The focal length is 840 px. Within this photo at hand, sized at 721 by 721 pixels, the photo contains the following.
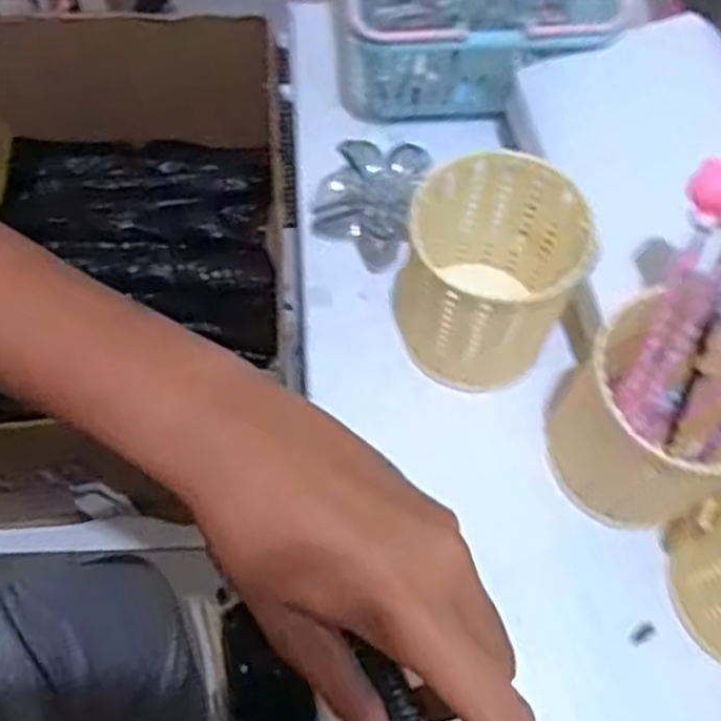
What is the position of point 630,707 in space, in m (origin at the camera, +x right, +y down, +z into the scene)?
(0.123, 0.158, 0.388)

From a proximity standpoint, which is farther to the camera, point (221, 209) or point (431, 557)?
point (221, 209)

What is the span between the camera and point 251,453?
0.957 ft

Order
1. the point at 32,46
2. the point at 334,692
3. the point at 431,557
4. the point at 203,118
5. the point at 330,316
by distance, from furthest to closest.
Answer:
the point at 203,118
the point at 32,46
the point at 330,316
the point at 334,692
the point at 431,557

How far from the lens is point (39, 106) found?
0.827 m

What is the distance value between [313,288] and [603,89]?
0.204 meters

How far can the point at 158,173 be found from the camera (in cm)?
86.1

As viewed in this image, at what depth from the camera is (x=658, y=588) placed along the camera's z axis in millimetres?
409

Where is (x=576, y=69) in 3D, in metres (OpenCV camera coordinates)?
(0.124, -0.167, 0.470)

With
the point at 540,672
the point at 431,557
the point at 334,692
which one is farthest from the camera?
the point at 540,672

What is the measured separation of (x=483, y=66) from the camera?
473 millimetres

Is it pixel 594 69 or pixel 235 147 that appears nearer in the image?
pixel 594 69

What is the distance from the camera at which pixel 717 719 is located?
0.386m

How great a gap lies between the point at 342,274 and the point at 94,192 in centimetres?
48.1

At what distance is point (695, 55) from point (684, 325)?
0.639 ft

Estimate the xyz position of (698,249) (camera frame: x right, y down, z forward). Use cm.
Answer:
(14.2, -4.7, 34.8)

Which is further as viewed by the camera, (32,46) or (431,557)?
(32,46)

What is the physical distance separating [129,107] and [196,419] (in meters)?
0.632

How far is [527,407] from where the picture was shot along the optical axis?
1.462ft

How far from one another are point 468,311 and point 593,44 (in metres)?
0.194

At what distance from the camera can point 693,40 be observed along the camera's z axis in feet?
1.492

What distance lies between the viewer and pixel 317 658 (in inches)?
12.37

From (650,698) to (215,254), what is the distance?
58.3 cm
